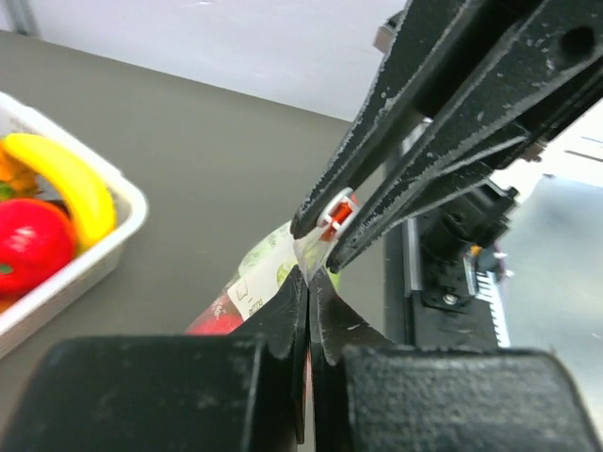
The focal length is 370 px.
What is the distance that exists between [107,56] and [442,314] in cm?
74.7

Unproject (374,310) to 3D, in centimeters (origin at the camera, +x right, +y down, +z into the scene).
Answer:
(8.7, 10.6, 46.7)

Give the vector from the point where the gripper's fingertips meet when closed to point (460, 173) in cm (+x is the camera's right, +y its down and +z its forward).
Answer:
(5.5, -3.8, -1.6)

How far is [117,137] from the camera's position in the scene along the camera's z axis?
0.541 metres

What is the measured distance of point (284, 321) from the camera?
0.292 feet

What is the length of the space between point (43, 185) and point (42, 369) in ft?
1.445

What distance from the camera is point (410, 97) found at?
97 millimetres

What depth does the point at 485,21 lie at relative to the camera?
9.0 cm

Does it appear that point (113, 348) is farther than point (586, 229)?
No

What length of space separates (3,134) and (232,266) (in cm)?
29.5

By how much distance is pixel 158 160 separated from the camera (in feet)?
1.742

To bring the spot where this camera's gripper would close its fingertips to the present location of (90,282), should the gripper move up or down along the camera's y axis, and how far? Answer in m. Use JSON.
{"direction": "down", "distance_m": 0.039}

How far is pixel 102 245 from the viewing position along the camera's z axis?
12.77 inches

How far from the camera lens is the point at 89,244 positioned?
1.113 feet

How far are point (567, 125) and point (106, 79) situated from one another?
682mm

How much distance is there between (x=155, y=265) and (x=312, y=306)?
38.2 cm

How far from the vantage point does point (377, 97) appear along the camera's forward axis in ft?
0.328

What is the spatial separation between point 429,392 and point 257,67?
0.732m

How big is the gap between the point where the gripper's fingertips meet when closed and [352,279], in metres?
0.346

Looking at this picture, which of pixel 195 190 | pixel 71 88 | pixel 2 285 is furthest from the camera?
pixel 71 88

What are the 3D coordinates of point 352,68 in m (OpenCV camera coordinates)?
(0.084, -0.287, 0.665)

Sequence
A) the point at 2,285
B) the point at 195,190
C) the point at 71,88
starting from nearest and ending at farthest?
the point at 2,285 < the point at 195,190 < the point at 71,88

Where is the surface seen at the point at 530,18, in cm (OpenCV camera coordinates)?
(5.2, -4.8, 8.3)

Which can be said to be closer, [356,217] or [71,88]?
[356,217]

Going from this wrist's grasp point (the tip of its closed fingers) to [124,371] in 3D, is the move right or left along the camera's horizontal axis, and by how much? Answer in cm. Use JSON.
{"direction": "left", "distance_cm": 1.7}

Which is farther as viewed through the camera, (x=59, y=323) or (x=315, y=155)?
(x=315, y=155)

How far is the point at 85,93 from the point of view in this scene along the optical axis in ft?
1.906
